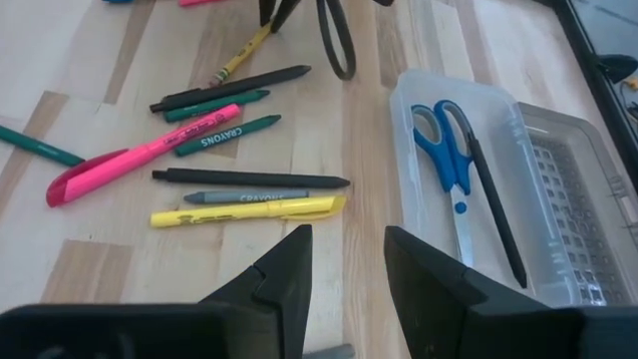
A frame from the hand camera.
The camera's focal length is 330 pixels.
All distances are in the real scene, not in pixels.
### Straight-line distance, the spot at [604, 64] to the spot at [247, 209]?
572 millimetres

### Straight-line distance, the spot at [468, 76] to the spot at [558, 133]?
126 millimetres

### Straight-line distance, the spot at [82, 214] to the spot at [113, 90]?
96 millimetres

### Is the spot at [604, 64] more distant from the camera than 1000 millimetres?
Nope

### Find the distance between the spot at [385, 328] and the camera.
231 millimetres

